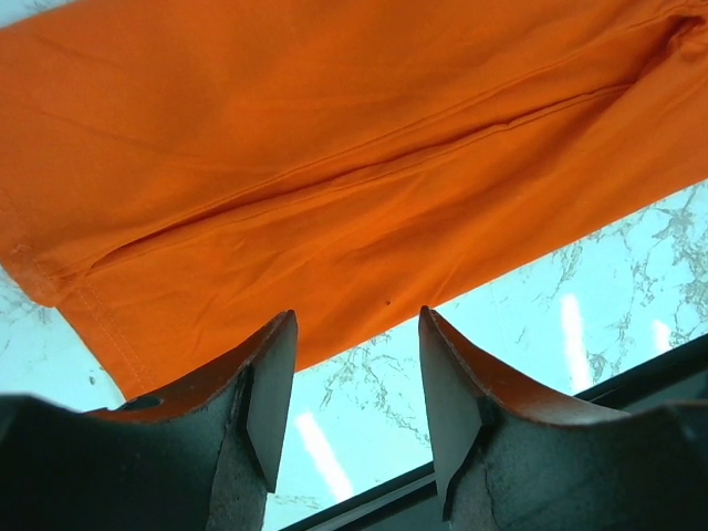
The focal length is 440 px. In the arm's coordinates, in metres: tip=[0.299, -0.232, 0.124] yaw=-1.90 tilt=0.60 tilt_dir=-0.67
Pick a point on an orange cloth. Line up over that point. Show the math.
Orange cloth: pixel (219, 165)
Spot straight below the gripper: (316, 242)
Error right in the image ≈ -0.049 m
Error up in the image ≈ 0.045 m
Image right, in the arm's axes = (cos(yaw), sin(yaw)) = (cos(-1.90), sin(-1.90)) = (-0.323, -0.946)
Image up, in the arm's axes = (-sin(yaw), cos(yaw)) = (0.946, -0.323)
Move = error right × image right + error up × image up = -0.049 × (-0.323, -0.946) + 0.045 × (0.946, -0.323) = (0.058, 0.032) m
Goal = tip + move = (0.299, -0.232) + (0.058, 0.032) = (0.357, -0.200) m
Distance to move = √(0.058² + 0.032²) = 0.066 m
Lined up already (within 0.02 m)? 0.066 ≥ 0.02, so no
